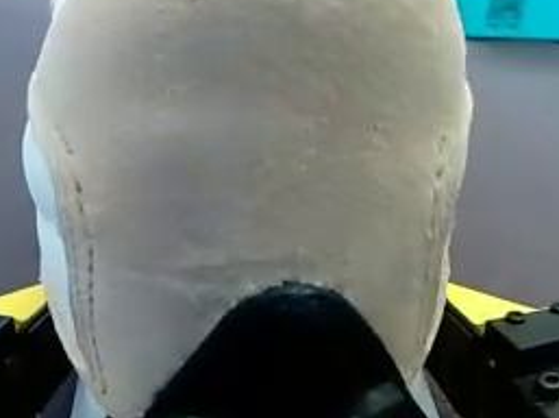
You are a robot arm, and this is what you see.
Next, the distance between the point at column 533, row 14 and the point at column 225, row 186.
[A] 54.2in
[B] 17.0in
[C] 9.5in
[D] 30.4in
[B] 17.0in
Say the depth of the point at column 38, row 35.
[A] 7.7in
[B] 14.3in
[B] 14.3in
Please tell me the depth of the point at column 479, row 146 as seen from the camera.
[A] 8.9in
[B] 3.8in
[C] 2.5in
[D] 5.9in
[A] 8.9in
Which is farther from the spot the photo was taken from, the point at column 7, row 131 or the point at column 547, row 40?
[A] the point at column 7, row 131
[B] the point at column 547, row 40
[B] the point at column 547, row 40
